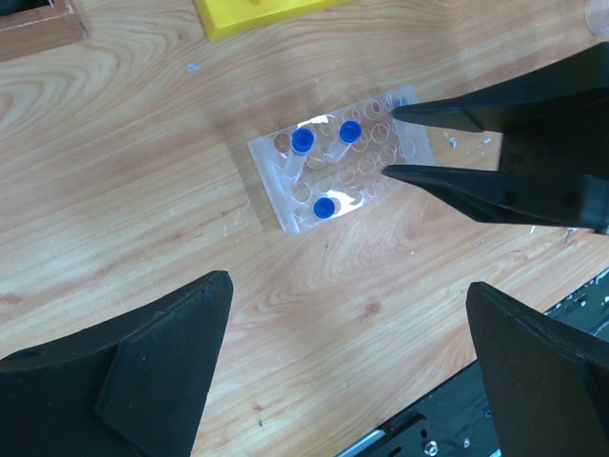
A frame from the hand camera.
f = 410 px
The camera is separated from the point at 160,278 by 31.8 cm.
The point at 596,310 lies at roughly 46.6 cm from the camera.
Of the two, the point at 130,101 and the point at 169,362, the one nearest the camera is the point at 169,362.
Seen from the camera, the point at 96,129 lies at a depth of 29.3 cm.
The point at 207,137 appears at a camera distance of 31.4 cm.
